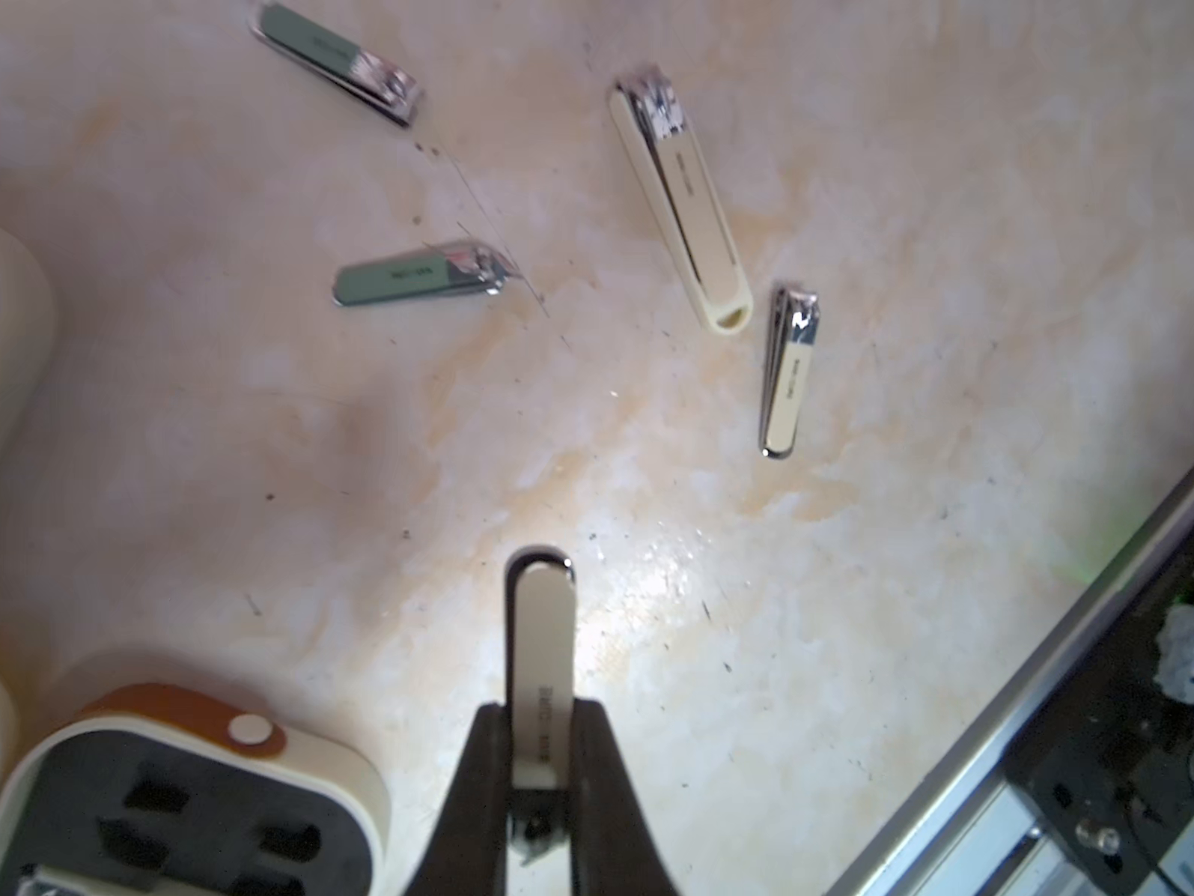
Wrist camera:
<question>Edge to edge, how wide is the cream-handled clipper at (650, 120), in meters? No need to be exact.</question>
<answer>0.02 m</answer>
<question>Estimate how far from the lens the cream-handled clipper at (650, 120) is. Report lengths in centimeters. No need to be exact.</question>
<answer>17 cm</answer>
